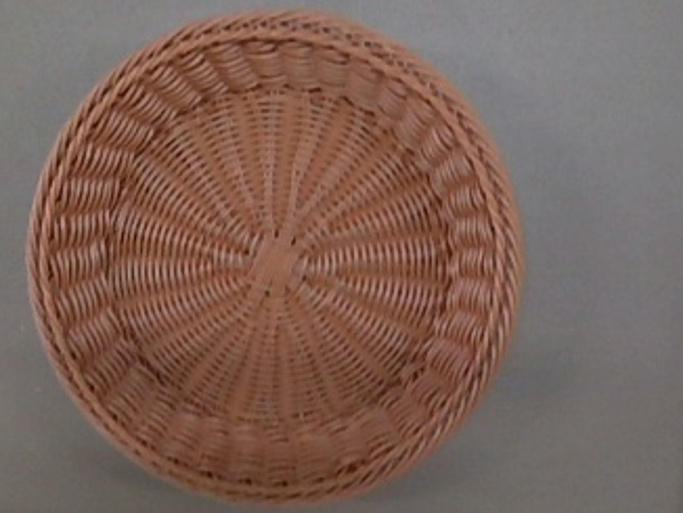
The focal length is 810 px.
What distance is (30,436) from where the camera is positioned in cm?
54.6

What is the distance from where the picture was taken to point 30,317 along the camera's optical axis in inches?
21.20

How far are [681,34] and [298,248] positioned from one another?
0.270m

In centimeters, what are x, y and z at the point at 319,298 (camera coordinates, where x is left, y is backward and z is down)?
(1.5, -52.7, 2.8)

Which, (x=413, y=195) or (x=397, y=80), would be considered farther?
(x=413, y=195)

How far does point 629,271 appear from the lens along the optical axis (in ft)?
1.768

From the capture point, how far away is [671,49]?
52.7 cm

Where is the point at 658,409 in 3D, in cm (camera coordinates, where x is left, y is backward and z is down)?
(-21.3, -54.7, 10.3)

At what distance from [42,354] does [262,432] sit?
0.160 meters

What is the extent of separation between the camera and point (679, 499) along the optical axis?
552mm

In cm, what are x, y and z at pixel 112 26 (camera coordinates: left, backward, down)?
(14.5, -52.2, -14.4)

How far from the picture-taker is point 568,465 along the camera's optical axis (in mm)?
550

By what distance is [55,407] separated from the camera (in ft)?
1.785

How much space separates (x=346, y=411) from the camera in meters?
0.526

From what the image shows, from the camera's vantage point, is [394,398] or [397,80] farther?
[394,398]

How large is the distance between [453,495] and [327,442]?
102 millimetres

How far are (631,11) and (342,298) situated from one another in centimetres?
25.0

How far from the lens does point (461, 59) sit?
526mm

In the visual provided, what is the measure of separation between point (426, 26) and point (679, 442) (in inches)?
12.67

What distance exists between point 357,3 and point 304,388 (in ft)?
0.802

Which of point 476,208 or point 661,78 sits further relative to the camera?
point 661,78
